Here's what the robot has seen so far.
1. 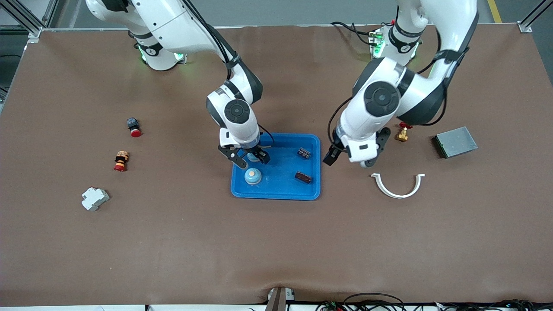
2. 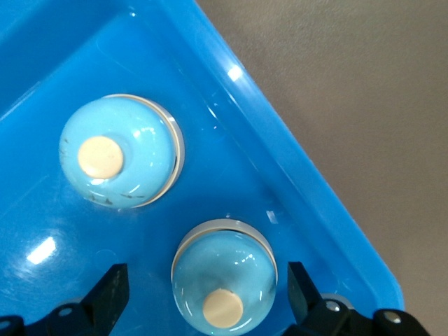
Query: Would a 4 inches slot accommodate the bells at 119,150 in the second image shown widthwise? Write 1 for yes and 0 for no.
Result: 1
